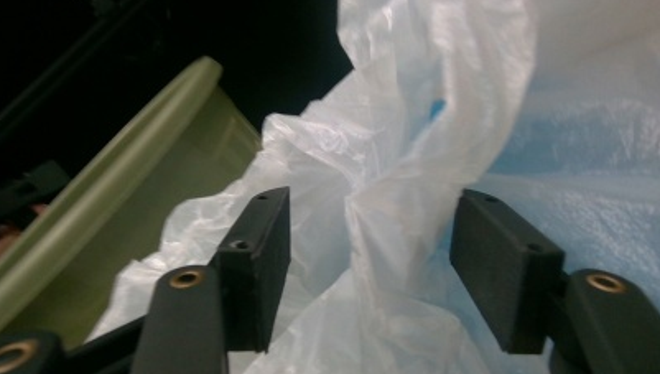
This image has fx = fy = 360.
The camera sees the point at (250, 104) at a depth of 41.7 in.
Of the point at (209, 290) and the point at (315, 23), the lower depth value goes to the point at (209, 290).
Looking at the point at (79, 363) and the point at (474, 244), the camera sits closer to the point at (79, 363).
The range from the camera to the point at (295, 10) is 40.7 in.
The camera sees the point at (246, 81) at a depth of 41.0 in.
